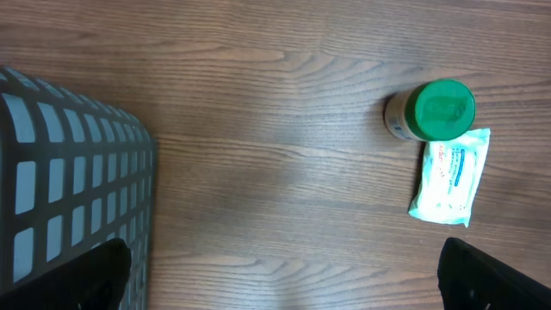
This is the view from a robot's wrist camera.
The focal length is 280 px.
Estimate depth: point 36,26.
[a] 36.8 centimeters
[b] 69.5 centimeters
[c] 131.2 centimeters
[a] 36.8 centimeters
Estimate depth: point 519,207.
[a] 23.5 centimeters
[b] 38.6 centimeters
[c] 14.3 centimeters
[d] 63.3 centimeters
[b] 38.6 centimeters
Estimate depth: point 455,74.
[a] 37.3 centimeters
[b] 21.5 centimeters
[a] 37.3 centimeters
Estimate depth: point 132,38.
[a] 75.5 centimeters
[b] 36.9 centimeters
[b] 36.9 centimeters
